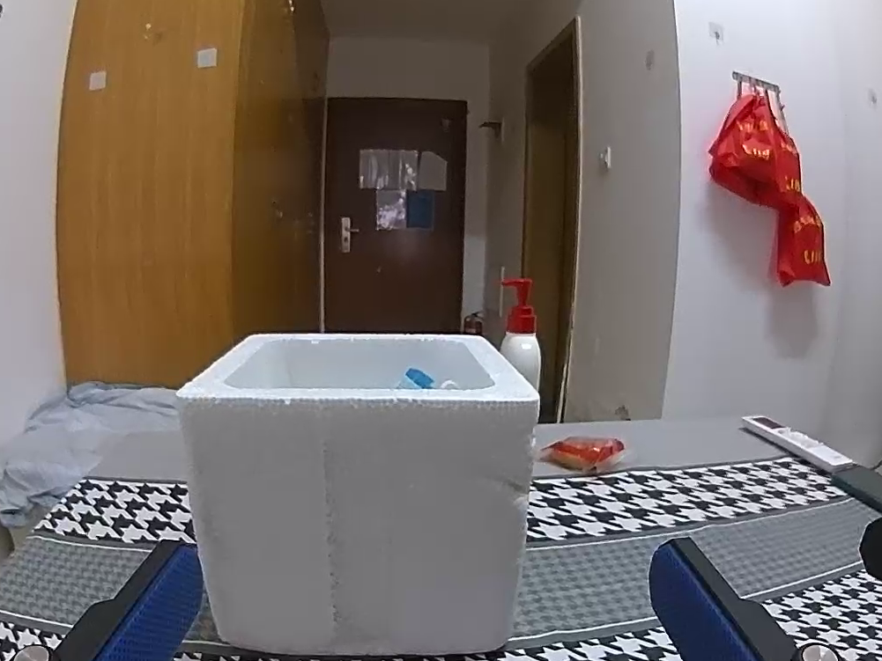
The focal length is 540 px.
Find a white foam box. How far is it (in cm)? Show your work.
Location: (359, 512)
Endpoints: (191, 494), (527, 494)
Span in pixels = 527 - 191 = 336 px
Physical span ~ 17.1 cm
Depth = focal length * physical span / span in pixels = 540 * 17.1 / 336 = 27.5 cm
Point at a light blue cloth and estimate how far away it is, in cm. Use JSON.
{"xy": [35, 469], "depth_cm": 102.0}
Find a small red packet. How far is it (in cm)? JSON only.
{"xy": [579, 453], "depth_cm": 55.8}
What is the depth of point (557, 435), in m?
0.661
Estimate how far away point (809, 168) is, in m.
1.370
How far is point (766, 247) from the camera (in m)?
1.428
